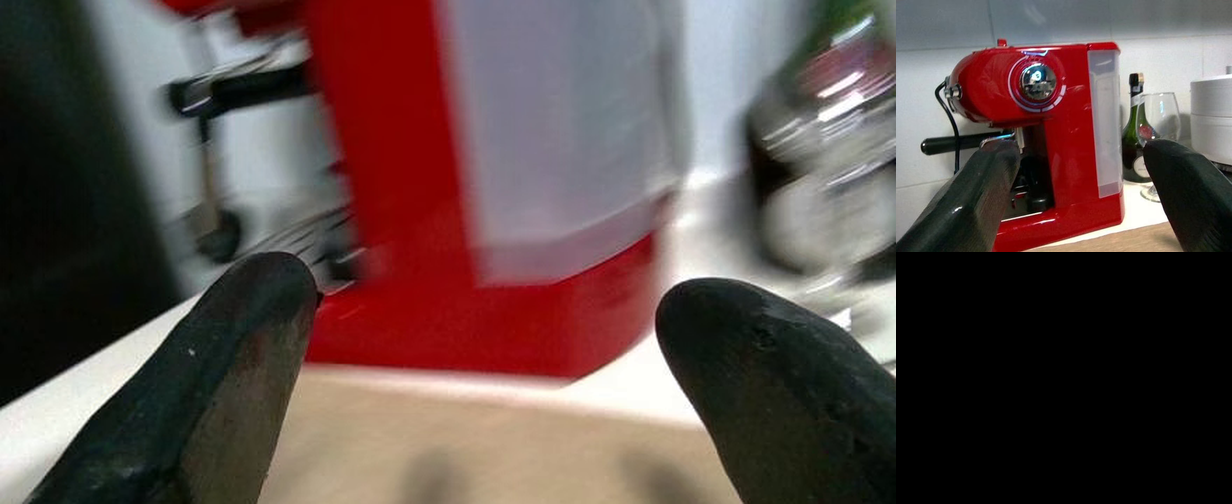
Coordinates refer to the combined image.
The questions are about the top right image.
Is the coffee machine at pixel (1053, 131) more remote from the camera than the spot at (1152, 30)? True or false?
false
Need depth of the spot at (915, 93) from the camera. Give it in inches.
The camera is 17.0 inches from the spot at (915, 93).
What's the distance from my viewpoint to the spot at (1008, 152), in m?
It's roughly 0.085 meters from the lens.
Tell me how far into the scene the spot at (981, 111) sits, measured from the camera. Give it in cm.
The depth is 25.6 centimeters.
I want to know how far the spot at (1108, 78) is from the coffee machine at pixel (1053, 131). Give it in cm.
That's roughly 10.7 centimeters.
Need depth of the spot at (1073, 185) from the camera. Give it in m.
Roughly 0.297 meters from the viewpoint.
